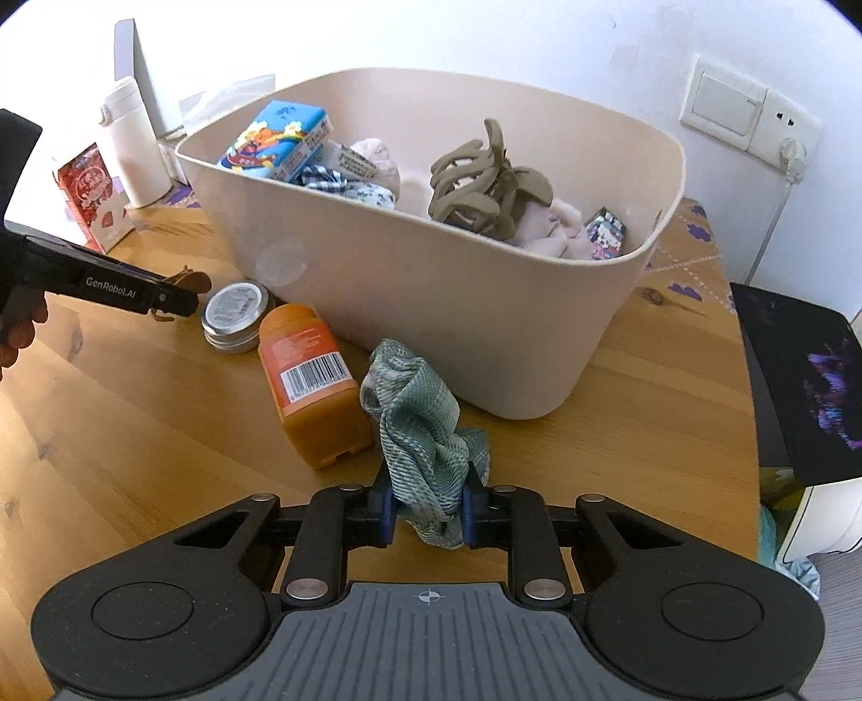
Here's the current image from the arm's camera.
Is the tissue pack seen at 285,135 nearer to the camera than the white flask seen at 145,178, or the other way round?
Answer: The tissue pack
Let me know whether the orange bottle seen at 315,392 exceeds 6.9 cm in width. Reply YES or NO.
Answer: NO
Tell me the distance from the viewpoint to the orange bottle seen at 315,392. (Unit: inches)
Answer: About 6.5 in
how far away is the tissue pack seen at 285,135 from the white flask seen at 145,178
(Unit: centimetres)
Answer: About 36.1 cm
